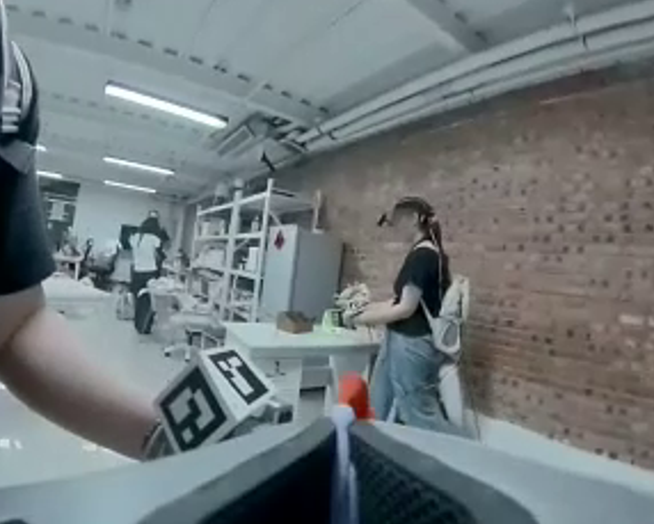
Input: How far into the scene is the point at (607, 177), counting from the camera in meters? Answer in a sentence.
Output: The point at (607, 177) has a depth from the camera of 1.52 metres.
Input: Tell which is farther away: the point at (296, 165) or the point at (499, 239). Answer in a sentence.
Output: Between the point at (296, 165) and the point at (499, 239), the one lying at greater depth is the point at (296, 165).
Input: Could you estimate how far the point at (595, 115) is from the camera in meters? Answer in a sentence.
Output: The camera is separated from the point at (595, 115) by 1.56 metres.
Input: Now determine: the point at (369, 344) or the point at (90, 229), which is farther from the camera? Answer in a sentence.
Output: When the point at (369, 344) and the point at (90, 229) are compared by camera distance, the farther is the point at (90, 229).
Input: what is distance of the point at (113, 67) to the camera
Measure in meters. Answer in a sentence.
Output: From the lens, the point at (113, 67) is about 2.88 metres away.
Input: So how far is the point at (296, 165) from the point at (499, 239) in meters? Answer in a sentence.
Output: The point at (296, 165) and the point at (499, 239) are 2.93 metres apart.
